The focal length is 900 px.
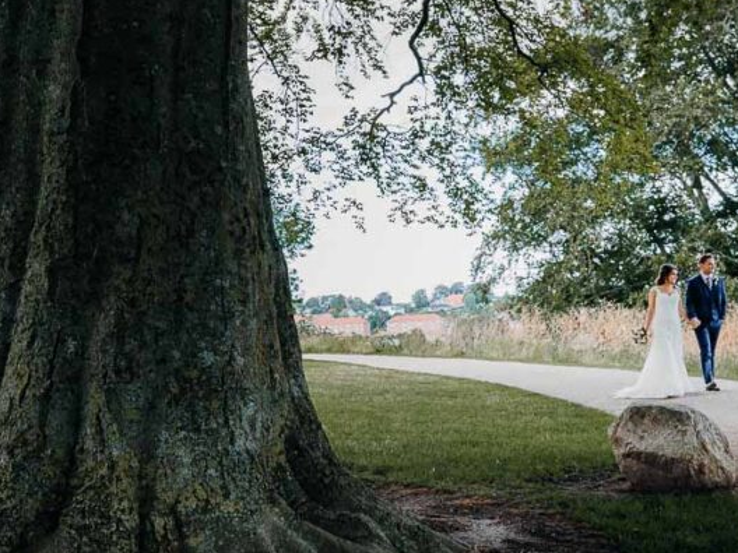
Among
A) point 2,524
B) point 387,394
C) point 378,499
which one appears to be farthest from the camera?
point 387,394

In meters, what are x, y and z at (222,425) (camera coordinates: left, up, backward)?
(0.67, -0.69, -4.19)

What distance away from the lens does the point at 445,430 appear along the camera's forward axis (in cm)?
998

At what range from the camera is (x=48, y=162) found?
417 centimetres

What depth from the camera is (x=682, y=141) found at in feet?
80.8

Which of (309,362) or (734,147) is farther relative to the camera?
(734,147)

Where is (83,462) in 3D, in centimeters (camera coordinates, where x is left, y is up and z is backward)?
(123, -81, -399)

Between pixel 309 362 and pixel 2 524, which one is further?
pixel 309 362

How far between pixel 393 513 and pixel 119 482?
4.87 ft

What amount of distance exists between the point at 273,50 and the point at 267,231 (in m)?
6.17

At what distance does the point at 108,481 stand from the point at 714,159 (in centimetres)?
2496

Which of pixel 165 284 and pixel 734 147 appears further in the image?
pixel 734 147

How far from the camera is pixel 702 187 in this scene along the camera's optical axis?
26.3 m

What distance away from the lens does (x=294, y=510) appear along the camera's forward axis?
4.43 m

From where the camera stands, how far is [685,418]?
7068 millimetres

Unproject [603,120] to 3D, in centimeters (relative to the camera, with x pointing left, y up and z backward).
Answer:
(-250, 166, -946)

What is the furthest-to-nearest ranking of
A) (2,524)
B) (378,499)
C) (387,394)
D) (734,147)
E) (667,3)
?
1. (734,147)
2. (387,394)
3. (667,3)
4. (378,499)
5. (2,524)

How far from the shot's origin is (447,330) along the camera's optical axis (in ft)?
83.2

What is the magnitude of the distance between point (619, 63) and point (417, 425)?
11.7 meters

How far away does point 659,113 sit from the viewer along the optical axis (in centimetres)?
2333

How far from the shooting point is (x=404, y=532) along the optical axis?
184 inches

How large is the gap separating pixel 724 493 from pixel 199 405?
4.48 m

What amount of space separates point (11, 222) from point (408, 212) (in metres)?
6.50
